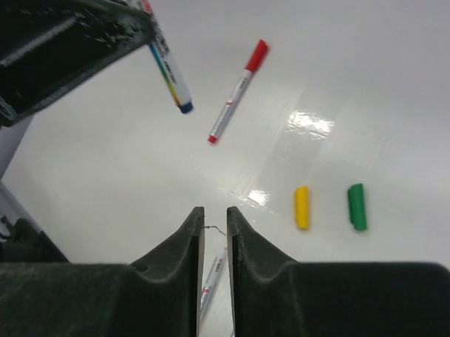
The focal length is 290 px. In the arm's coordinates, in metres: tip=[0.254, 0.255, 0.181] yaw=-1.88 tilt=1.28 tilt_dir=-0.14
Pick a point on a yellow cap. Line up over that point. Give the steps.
Yellow cap: pixel (300, 196)
Where the gripper would land: (301, 246)
Gap right in the image ≈ 0.007 m
Gap up in the image ≈ 0.047 m
Image right, in the arm's axes = (cos(yaw), sin(yaw)) = (cos(-1.88), sin(-1.88)) = (-0.304, -0.953)
Image up, in the arm's axes = (-sin(yaw), cos(yaw)) = (0.953, -0.304)
Move = gap right × image right + gap up × image up = 0.007 × (-0.304, -0.953) + 0.047 × (0.953, -0.304) = (0.043, -0.021) m
New position = tip + move = (0.254, 0.255) + (0.043, -0.021) = (0.297, 0.234) m
Distance to move = √(0.043² + (-0.021)²) = 0.048 m
Already lined up (within 0.02 m)? 0.048 ≥ 0.02, so no
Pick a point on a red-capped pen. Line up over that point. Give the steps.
Red-capped pen: pixel (261, 49)
Where the gripper would land: (301, 246)
Gap right in the image ≈ -0.019 m
Gap up in the image ≈ 0.236 m
Image right, in the arm's axes = (cos(yaw), sin(yaw)) = (cos(-1.88), sin(-1.88)) = (-0.304, -0.953)
Image up, in the arm's axes = (-sin(yaw), cos(yaw)) = (0.953, -0.304)
Move = gap right × image right + gap up × image up = -0.019 × (-0.304, -0.953) + 0.236 × (0.953, -0.304) = (0.231, -0.054) m
New position = tip + move = (0.254, 0.255) + (0.231, -0.054) = (0.485, 0.201) m
Distance to move = √(0.231² + (-0.054)²) = 0.237 m
Already lined up (within 0.02 m)? 0.237 ≥ 0.02, so no
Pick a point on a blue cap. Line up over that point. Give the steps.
Blue cap: pixel (187, 107)
Where the gripper would land: (301, 246)
Gap right in the image ≈ -0.019 m
Gap up in the image ≈ 0.069 m
Image right, in the arm's axes = (cos(yaw), sin(yaw)) = (cos(-1.88), sin(-1.88)) = (-0.304, -0.953)
Image up, in the arm's axes = (-sin(yaw), cos(yaw)) = (0.953, -0.304)
Move = gap right × image right + gap up × image up = -0.019 × (-0.304, -0.953) + 0.069 × (0.953, -0.304) = (0.072, -0.003) m
New position = tip + move = (0.254, 0.255) + (0.072, -0.003) = (0.326, 0.252) m
Distance to move = √(0.072² + (-0.003)²) = 0.072 m
Already lined up (within 0.02 m)? 0.072 ≥ 0.02, so no
